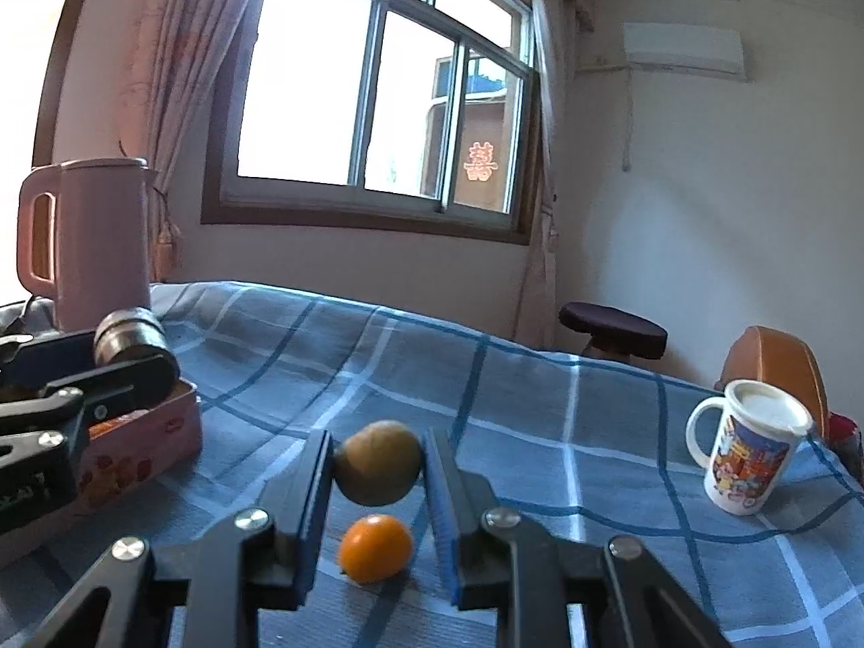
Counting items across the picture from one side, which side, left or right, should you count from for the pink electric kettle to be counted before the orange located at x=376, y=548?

left

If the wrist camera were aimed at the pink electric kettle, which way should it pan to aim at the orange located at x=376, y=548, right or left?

right

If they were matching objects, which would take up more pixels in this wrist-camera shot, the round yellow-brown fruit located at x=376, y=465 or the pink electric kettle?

the round yellow-brown fruit

